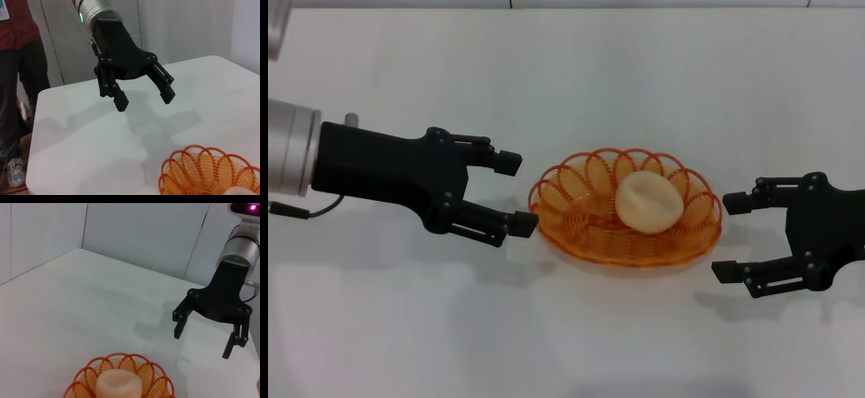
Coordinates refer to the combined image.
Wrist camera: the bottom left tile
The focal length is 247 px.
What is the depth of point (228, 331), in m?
0.617
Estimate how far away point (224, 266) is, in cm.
40.5
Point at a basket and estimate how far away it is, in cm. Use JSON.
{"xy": [81, 378], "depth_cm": 32.3}
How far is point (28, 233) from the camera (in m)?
0.583
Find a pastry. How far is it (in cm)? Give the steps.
Location: (117, 385)
Opposite edges: (96, 383), (141, 383)
Apparent size = 141 - 96 = 45 px
True size ≈ 6.1 cm
Distance from the camera = focal length × true size / apparent size = 247 × 6.1 / 45 = 33.5 cm
